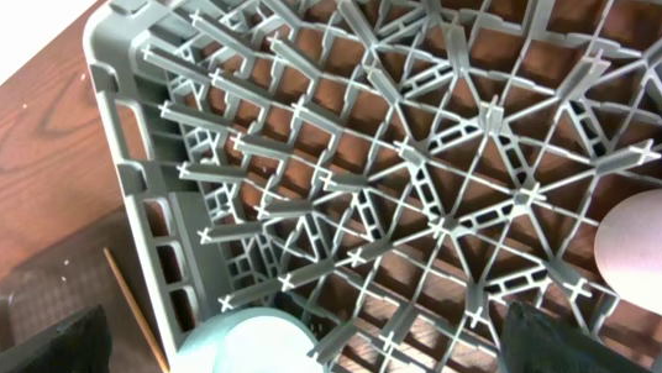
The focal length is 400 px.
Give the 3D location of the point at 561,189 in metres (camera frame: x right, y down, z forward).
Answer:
(0.159, 0.002, 0.286)

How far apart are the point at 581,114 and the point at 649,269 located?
12.1cm

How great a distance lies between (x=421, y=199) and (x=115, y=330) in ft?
0.83

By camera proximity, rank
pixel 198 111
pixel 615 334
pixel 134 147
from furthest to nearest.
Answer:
pixel 134 147 > pixel 198 111 > pixel 615 334

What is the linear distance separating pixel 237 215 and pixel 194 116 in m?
0.10

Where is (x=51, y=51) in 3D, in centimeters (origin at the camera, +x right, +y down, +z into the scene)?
(-35.2, -17.1, 48.3)

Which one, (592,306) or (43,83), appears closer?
(592,306)

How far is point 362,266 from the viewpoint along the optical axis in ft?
1.09

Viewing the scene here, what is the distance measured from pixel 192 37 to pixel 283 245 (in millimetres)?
228

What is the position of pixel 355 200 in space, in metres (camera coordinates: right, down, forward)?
(0.019, 0.012, 0.330)

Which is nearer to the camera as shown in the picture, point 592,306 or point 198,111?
point 592,306

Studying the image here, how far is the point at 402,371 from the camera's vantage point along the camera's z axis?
0.33 meters

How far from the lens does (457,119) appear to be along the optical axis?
30.4cm

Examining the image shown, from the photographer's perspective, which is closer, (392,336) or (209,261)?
(392,336)

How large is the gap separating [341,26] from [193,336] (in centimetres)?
27.6

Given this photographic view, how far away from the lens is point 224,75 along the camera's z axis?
0.29m

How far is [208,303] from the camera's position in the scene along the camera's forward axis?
33.1cm

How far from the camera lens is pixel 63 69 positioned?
47.5cm

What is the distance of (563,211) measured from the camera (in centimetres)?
27.6

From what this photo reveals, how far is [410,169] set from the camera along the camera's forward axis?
316 millimetres

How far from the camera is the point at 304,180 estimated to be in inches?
14.19

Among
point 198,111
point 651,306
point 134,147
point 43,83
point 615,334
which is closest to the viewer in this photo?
point 651,306

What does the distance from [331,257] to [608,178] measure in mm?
204
